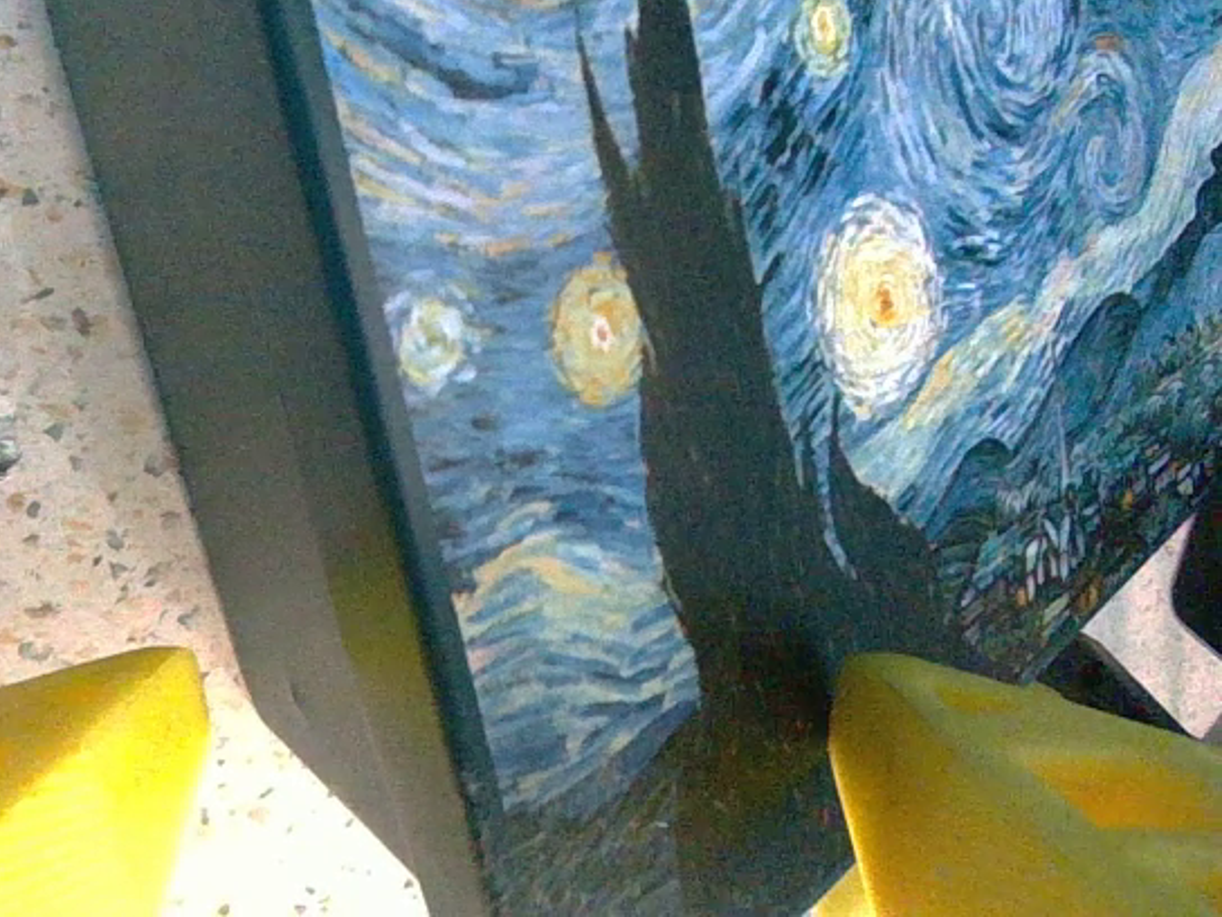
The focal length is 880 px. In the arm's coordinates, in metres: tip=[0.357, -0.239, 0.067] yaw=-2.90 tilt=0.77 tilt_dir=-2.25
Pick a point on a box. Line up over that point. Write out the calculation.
Box: pixel (684, 288)
Going straight down, the gripper lands at: (514, 697)
Offset right in the image ≈ 0.003 m
Offset up in the image ≈ 0.042 m
Image right, in the arm's axes = (cos(yaw), sin(yaw)) = (cos(-2.90), sin(-2.90)) = (-0.971, -0.239)
Image up, in the arm's axes = (-sin(yaw), cos(yaw)) = (0.239, -0.971)
Move = offset right × image right + offset up × image up = 0.003 × (-0.971, -0.239) + 0.042 × (0.239, -0.971) = (0.007, -0.041) m
Goal = tip + move = (0.357, -0.239) + (0.007, -0.041) = (0.364, -0.280) m
Distance to move = √(0.007² + (-0.041)²) = 0.042 m
Lined up to begin with (within 0.02 m)? 0.042 ≥ 0.02, so no
